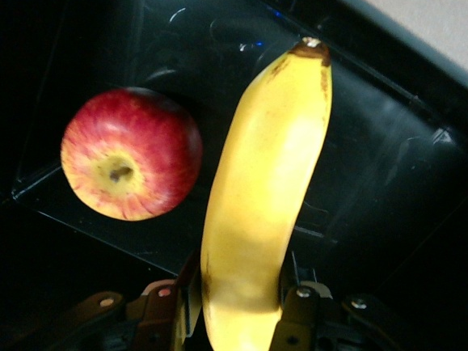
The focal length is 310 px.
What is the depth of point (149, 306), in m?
0.109
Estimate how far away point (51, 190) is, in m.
0.238
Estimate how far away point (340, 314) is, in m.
0.111
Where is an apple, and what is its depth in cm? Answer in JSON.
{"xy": [132, 148], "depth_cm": 15.3}
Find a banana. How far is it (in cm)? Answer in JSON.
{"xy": [276, 137], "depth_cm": 11.5}
